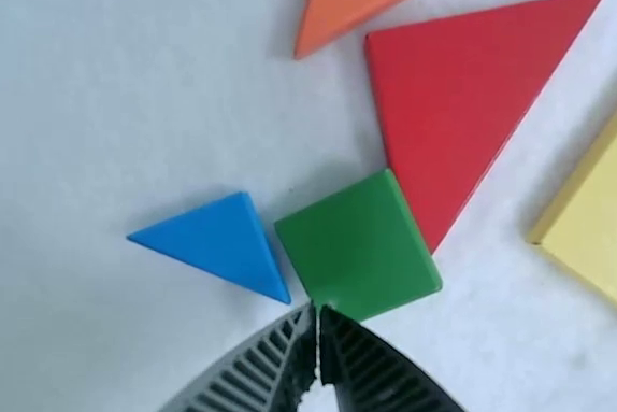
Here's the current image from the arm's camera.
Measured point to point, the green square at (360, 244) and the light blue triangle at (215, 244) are 38 mm apart.
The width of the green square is 33 mm.
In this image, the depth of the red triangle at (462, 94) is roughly 128 mm.
